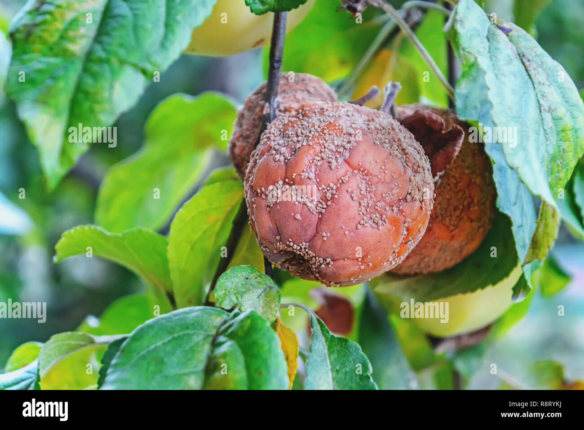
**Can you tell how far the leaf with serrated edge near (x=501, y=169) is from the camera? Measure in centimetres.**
27 centimetres

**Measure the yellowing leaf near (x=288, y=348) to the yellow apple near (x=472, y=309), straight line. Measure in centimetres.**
10 centimetres

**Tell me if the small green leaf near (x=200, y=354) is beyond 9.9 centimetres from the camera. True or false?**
true

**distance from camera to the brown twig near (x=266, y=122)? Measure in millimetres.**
266 millimetres

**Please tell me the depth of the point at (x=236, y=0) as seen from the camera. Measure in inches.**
11 inches

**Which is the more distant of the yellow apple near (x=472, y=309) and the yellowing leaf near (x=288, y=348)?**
the yellow apple

